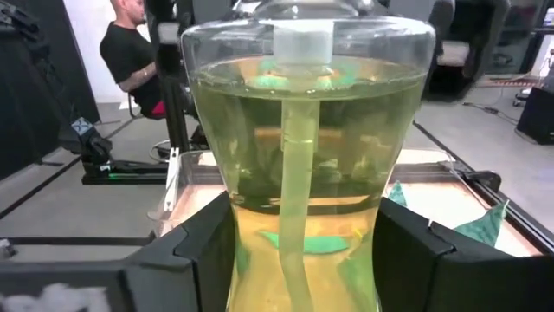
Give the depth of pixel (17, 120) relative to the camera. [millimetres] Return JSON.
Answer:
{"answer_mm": 2441}
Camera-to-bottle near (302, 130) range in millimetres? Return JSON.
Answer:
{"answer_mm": 62}
